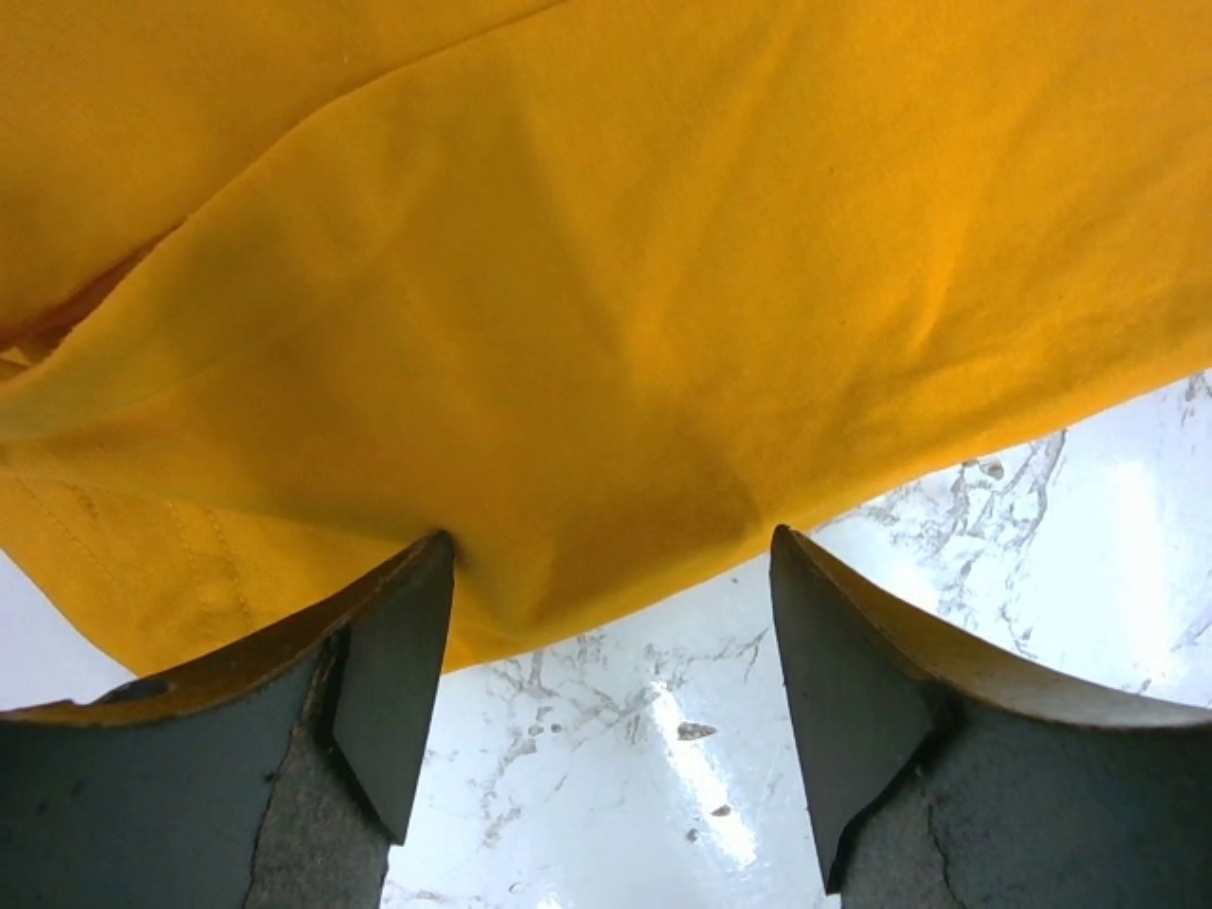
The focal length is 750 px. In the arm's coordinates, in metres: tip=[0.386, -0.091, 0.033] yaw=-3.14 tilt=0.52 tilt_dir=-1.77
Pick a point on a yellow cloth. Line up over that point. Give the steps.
Yellow cloth: pixel (599, 288)
Going straight down, the gripper lands at: (600, 512)
Error right in the image ≈ 0.000 m
Error up in the image ≈ 0.049 m
Image right, in the arm's axes = (cos(yaw), sin(yaw)) = (cos(-3.14), sin(-3.14)) = (-1.000, -0.002)
Image up, in the arm's axes = (-sin(yaw), cos(yaw)) = (0.002, -1.000)
Move = error right × image right + error up × image up = 0.000 × (-1.000, -0.002) + 0.049 × (0.002, -1.000) = (0.000, -0.049) m
Goal = tip + move = (0.386, -0.091) + (0.000, -0.049) = (0.386, -0.140) m
Length of the move = √(0.000² + (-0.049)²) = 0.049 m
Lined up before moving (within 0.02 m)? 0.049 ≥ 0.02, so no
